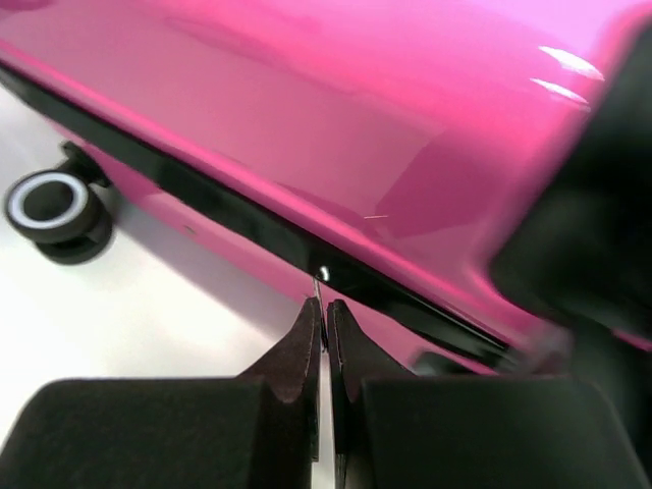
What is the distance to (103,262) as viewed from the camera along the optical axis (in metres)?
0.294

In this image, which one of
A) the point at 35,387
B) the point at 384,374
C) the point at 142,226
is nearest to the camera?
the point at 384,374

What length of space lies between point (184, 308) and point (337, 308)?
0.594 ft

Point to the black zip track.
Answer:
(205, 199)

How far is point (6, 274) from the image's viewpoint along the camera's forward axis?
28.7 cm

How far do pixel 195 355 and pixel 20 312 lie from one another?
0.129m

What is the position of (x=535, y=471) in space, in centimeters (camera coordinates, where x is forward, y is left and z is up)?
(2.9, -1.5, -1.6)

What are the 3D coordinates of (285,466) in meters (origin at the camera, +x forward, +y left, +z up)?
(0.052, 0.006, -0.029)

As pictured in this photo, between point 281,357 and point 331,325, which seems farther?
point 331,325

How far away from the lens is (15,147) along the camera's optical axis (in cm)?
35.3

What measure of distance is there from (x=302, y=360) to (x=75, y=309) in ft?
0.832

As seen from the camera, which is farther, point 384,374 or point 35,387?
point 35,387

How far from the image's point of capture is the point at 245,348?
0.863 feet

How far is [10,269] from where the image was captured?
0.290 m

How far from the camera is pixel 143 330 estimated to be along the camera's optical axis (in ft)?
0.879

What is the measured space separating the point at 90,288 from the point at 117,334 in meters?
0.044

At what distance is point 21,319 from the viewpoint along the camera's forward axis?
27.0 cm

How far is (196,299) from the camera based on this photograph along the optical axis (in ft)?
0.920
